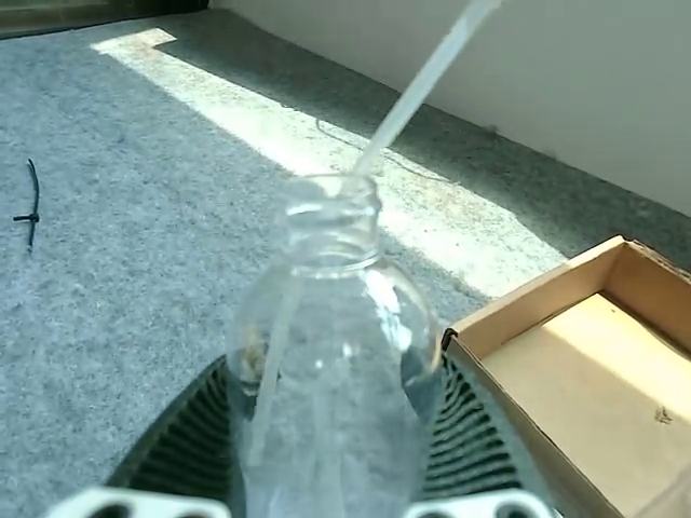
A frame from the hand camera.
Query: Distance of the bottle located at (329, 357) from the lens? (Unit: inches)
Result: Approximately 4.3 in.
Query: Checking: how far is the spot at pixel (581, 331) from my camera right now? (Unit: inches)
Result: Approximately 11.4 in.
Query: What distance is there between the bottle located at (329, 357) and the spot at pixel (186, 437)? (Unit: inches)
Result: Approximately 1.3 in.
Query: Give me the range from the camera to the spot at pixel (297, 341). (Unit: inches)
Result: Approximately 4.3 in.
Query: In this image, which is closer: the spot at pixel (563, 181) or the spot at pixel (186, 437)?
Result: The spot at pixel (186, 437).
